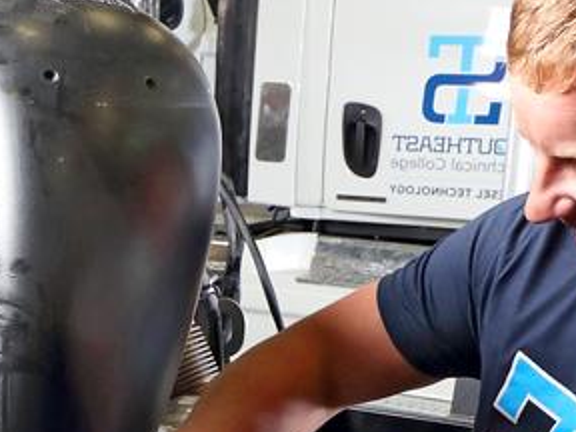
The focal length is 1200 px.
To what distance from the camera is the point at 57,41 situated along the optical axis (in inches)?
48.4

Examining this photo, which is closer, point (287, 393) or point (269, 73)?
point (287, 393)

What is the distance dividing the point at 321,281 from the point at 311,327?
194cm

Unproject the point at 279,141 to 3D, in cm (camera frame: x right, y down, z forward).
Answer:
(-5, -22, 355)

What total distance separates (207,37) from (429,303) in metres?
3.70

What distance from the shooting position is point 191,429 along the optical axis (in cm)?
143

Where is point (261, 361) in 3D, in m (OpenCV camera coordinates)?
(-0.04, 0.17, 1.46)

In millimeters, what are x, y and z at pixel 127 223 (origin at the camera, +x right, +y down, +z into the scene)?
(-177, 7, 1249)

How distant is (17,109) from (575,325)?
0.60 meters

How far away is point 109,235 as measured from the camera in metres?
1.23

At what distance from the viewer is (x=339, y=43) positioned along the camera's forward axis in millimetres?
3471

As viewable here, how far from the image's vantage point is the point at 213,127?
1391 millimetres

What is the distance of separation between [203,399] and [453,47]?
2.10 meters

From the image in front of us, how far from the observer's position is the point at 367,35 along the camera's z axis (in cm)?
344

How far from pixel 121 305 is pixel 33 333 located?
10 cm

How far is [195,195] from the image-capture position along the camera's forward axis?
1328 millimetres

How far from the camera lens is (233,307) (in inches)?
94.9

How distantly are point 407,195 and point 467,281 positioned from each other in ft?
6.76

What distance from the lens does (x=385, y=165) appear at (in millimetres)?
3500
